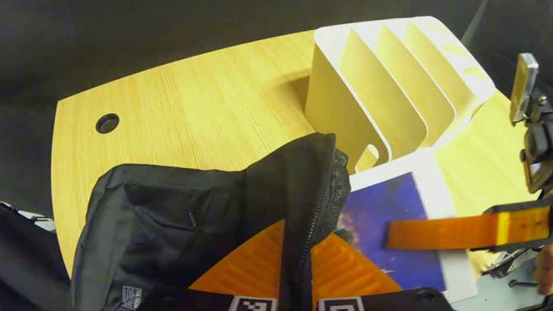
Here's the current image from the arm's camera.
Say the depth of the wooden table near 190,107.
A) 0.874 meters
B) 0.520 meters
B) 0.520 meters
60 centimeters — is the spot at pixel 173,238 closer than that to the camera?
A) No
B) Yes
B) Yes
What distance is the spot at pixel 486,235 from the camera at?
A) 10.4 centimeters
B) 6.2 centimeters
A) 10.4 centimeters
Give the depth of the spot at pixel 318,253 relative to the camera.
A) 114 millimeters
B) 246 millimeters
A) 114 millimeters
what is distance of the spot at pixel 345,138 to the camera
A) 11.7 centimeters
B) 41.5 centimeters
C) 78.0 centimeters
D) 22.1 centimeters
B) 41.5 centimeters
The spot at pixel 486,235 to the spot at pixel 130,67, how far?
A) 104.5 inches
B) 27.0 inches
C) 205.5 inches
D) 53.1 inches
B) 27.0 inches
